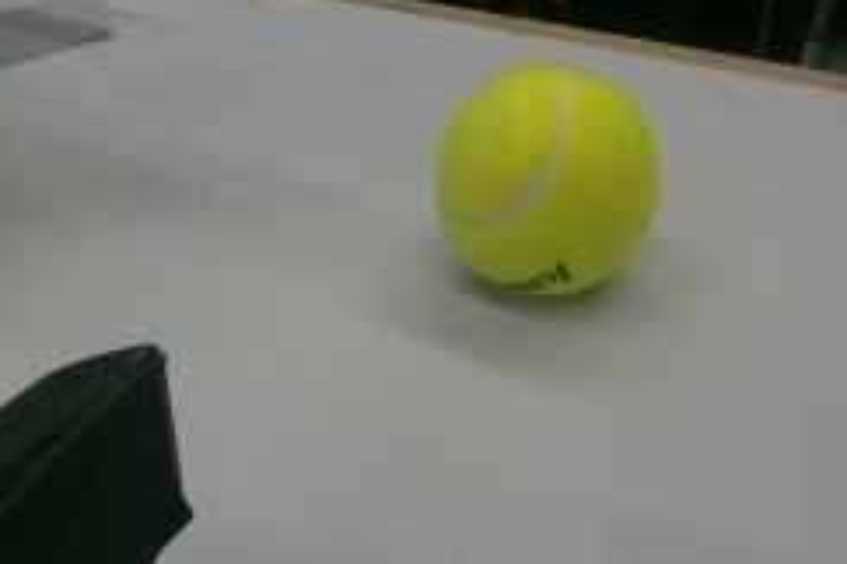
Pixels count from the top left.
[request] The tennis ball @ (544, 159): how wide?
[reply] 2.4 inches
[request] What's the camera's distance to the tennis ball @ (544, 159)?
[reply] It's roughly 7.7 inches from the lens.
